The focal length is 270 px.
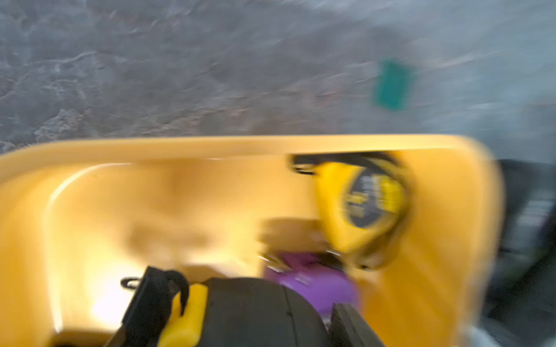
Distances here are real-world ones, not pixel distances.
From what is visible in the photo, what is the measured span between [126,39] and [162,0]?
25 mm

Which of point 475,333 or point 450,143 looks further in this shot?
point 475,333

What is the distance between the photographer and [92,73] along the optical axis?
114 millimetres

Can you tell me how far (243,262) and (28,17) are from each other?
0.161 m

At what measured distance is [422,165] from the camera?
18.1 cm

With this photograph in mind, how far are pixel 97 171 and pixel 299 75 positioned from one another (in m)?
0.124

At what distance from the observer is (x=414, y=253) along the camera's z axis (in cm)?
20.0

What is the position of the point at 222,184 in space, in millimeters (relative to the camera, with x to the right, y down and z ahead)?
(-34, 6, 154)

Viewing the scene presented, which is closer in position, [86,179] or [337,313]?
[337,313]

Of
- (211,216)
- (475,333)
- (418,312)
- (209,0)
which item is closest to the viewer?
(209,0)

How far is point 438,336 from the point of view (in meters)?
0.186

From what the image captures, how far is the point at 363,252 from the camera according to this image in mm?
190

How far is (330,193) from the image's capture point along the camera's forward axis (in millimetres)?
170

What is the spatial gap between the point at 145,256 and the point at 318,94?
13.8 centimetres

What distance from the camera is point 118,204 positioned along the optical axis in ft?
0.423

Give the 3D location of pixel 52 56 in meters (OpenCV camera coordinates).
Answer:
(-0.101, -0.049, 0.105)

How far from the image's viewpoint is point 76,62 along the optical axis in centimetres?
11.0

